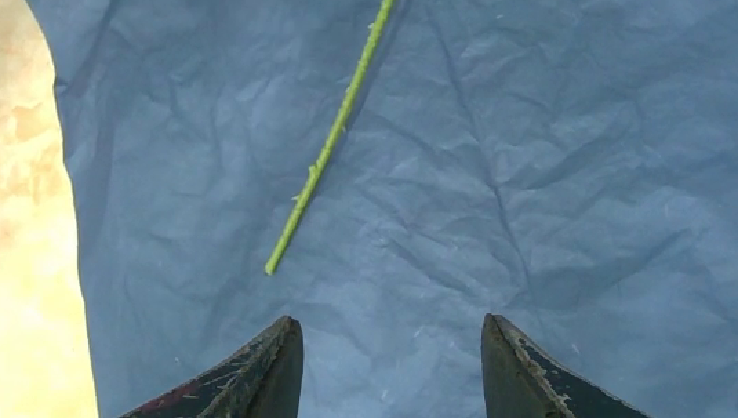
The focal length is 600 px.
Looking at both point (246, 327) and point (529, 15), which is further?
point (246, 327)

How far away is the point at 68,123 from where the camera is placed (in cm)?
41.9

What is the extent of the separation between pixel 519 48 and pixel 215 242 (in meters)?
0.20

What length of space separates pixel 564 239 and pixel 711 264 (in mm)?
60

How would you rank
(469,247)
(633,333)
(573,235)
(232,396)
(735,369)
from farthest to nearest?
1. (469,247)
2. (573,235)
3. (633,333)
4. (735,369)
5. (232,396)

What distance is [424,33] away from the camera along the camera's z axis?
317mm

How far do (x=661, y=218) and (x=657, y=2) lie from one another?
0.10 meters

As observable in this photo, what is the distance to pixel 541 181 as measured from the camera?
273mm

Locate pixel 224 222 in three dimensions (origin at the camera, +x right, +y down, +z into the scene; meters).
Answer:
(-0.083, 0.008, 0.349)

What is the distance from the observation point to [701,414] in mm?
218

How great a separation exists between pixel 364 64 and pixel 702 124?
169 mm

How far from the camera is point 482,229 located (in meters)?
0.28

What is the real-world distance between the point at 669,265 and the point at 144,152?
1.010ft

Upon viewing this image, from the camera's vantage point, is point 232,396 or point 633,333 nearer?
point 232,396

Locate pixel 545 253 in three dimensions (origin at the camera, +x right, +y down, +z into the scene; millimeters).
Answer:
(80, 20, 265)

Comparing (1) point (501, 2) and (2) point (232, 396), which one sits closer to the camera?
(2) point (232, 396)

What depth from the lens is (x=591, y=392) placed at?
0.09 meters

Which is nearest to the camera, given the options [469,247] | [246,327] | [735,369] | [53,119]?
[735,369]

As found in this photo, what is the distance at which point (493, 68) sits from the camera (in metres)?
0.30

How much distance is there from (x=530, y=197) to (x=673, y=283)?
0.07m

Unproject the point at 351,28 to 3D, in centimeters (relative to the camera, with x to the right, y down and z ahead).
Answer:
(-0.9, -9.9, 33.7)

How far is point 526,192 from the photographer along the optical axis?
275mm

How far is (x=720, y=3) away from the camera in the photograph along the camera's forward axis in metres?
0.26
